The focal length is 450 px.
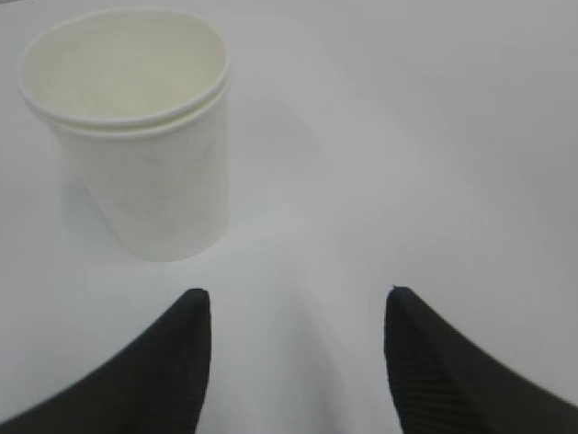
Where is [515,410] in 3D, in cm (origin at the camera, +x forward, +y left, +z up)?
(6.7, -3.3, -2.8)

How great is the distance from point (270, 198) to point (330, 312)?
0.07 m

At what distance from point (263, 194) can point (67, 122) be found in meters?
0.11

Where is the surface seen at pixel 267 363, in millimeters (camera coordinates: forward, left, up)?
(178, 8, -57)

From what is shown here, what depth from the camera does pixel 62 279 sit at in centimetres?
20.2

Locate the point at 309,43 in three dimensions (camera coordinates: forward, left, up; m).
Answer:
(0.327, -0.015, 0.127)

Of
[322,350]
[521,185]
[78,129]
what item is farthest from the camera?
[521,185]

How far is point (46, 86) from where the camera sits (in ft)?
0.51

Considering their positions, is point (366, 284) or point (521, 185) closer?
point (366, 284)

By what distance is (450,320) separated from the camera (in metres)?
0.19

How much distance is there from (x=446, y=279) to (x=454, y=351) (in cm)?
12.3

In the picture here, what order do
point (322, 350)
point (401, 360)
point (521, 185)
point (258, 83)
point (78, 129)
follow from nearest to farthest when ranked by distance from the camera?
point (401, 360), point (78, 129), point (322, 350), point (521, 185), point (258, 83)

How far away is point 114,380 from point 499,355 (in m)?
0.15

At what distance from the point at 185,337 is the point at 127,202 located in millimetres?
91

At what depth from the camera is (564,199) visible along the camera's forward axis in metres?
0.23

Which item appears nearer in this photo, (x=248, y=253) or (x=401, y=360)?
(x=401, y=360)

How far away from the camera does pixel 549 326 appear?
0.611ft

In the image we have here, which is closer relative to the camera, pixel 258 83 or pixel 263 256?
pixel 263 256

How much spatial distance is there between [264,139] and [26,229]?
13.0 cm

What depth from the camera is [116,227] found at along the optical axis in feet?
0.65

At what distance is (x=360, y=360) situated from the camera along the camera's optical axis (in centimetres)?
17.8

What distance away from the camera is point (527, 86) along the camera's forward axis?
0.956 ft

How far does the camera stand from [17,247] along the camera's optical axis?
0.21 m
